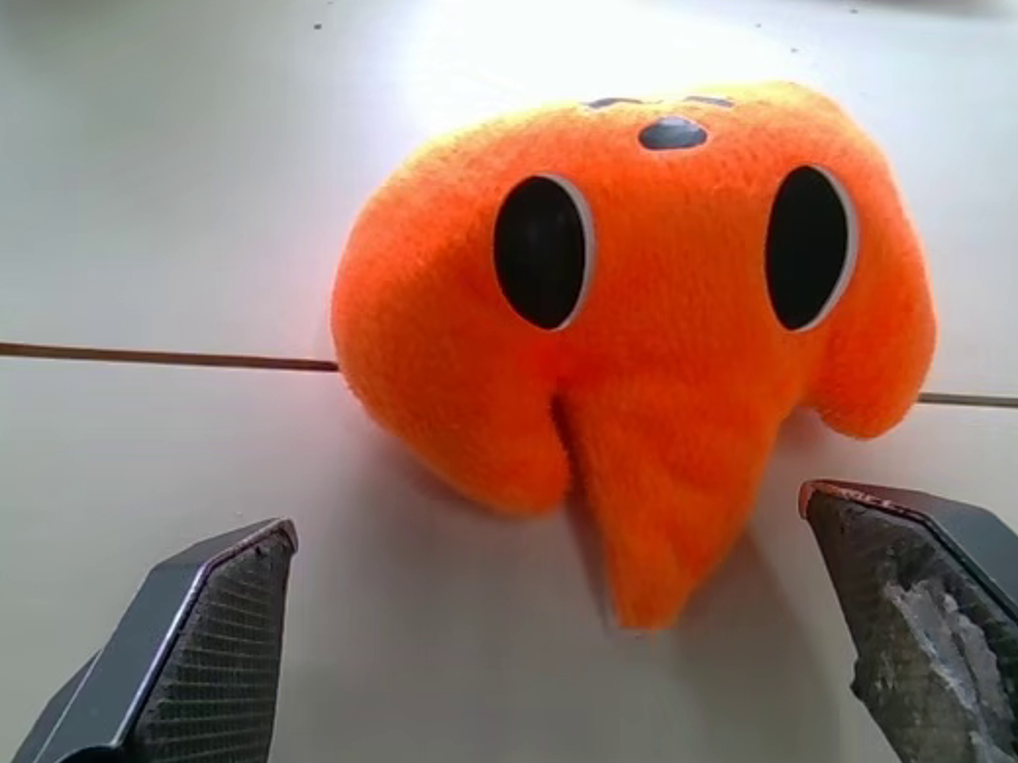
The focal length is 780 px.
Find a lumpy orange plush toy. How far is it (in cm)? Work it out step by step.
Location: (601, 291)
Edge pixels: (441, 478), (848, 118)
Size in the image = sqrt((848 - 441)^2 + (478 - 118)^2) = 543 px
True size ≈ 7.9 cm
Depth = focal length * true size / size in the image = 780 * 7.9 / 543 = 11.3 cm
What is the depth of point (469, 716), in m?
0.112
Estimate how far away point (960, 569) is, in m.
0.072
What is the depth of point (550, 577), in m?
0.126
